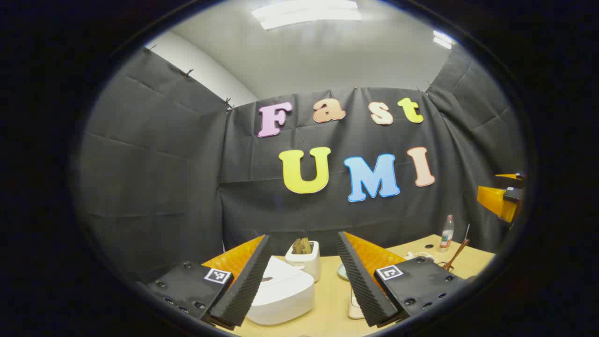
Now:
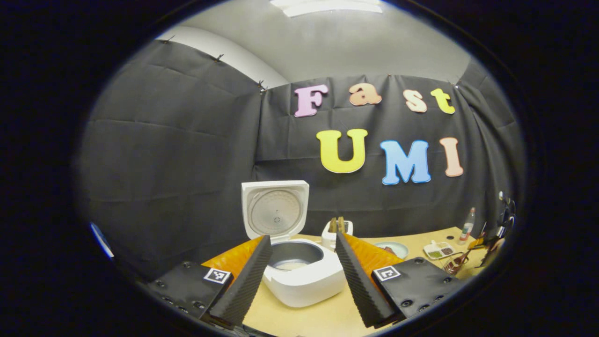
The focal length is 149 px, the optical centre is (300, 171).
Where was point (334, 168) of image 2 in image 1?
[297, 188]
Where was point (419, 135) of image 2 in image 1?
[385, 148]
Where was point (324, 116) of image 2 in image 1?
[287, 135]
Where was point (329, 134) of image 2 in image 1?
[292, 154]
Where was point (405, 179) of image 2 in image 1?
[372, 195]
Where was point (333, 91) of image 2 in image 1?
[298, 108]
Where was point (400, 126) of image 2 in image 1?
[365, 140]
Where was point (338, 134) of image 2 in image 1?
[300, 153]
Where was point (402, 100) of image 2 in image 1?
[367, 113]
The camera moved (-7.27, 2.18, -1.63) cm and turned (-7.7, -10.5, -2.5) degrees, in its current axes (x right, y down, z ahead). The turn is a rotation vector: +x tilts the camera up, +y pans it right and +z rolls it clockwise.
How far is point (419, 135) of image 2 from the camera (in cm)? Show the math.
In image 1: (385, 148)
Lens distortion: too large to triangulate
Estimated depth: about 74.5 cm
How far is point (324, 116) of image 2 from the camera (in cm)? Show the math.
In image 1: (287, 135)
Lens distortion: too large to triangulate
Estimated depth: about 106.5 cm
